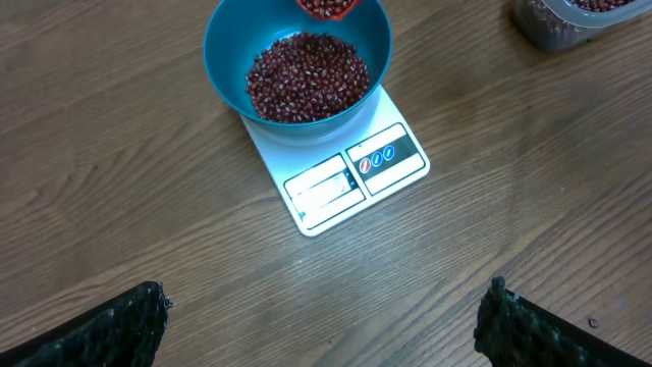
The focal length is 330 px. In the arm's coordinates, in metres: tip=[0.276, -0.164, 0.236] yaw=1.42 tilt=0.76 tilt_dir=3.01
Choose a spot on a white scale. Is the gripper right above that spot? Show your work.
White scale: pixel (338, 169)
Where the gripper would land: (330, 293)
Offset right in the image ≈ 0.008 m
Offset up in the image ≈ 0.122 m
Image right, in the arm's axes = (cos(yaw), sin(yaw)) = (cos(1.42), sin(1.42)) = (0.150, 0.989)
Image up, in the arm's axes = (-sin(yaw), cos(yaw)) = (-0.989, 0.150)
Move = offset right × image right + offset up × image up = 0.008 × (0.150, 0.989) + 0.122 × (-0.989, 0.150) = (-0.119, 0.026) m
New position = tip + move = (0.276, -0.164) + (-0.119, 0.026) = (0.157, -0.138) m
Length of the move = √((-0.119)² + 0.026²) = 0.122 m
Lined up (within 0.02 m)? 0.122 ≥ 0.02, so no
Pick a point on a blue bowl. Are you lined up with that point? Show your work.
Blue bowl: pixel (250, 23)
Where the gripper would land: (330, 293)
Offset right in the image ≈ -0.082 m
Offset up in the image ≈ 0.260 m
Image right, in the arm's axes = (cos(yaw), sin(yaw)) = (cos(1.42), sin(1.42)) = (0.150, 0.989)
Image up, in the arm's axes = (-sin(yaw), cos(yaw)) = (-0.989, 0.150)
Move = offset right × image right + offset up × image up = -0.082 × (0.150, 0.989) + 0.260 × (-0.989, 0.150) = (-0.269, -0.042) m
New position = tip + move = (0.276, -0.164) + (-0.269, -0.042) = (0.007, -0.206) m
Length of the move = √((-0.269)² + (-0.042)²) = 0.272 m
Lined up (within 0.02 m)? 0.272 ≥ 0.02, so no
